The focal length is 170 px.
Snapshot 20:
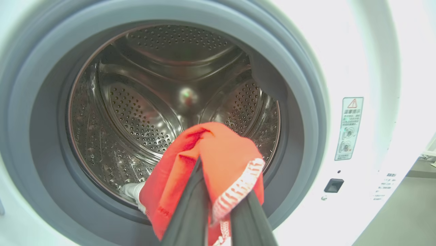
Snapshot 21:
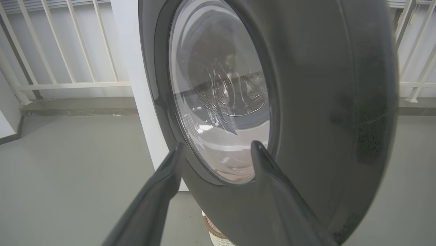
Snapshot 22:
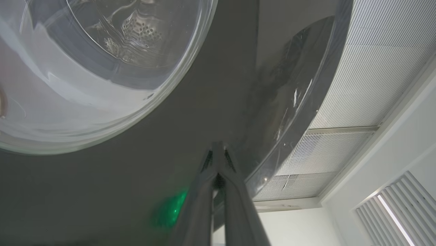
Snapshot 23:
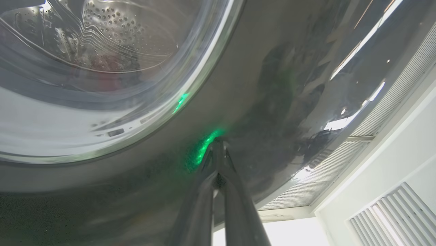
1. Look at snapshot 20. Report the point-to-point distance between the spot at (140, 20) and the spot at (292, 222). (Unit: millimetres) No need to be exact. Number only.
301
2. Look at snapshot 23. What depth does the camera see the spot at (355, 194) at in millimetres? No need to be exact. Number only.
1982
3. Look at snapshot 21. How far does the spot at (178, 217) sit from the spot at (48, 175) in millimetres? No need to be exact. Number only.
762
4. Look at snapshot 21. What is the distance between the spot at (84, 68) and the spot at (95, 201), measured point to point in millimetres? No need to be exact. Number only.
1233
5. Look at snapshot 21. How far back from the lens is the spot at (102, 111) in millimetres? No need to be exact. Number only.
1443
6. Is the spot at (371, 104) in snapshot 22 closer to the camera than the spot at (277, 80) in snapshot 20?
Nope.
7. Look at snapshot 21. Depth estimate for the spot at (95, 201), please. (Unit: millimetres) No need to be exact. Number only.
686
